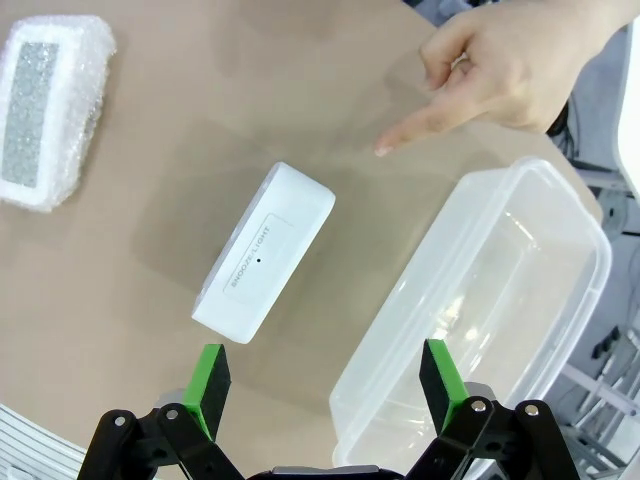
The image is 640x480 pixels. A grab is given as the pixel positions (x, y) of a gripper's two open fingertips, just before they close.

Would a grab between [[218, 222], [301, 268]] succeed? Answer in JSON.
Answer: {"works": true}

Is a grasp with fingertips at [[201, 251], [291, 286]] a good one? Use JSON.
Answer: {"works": true}

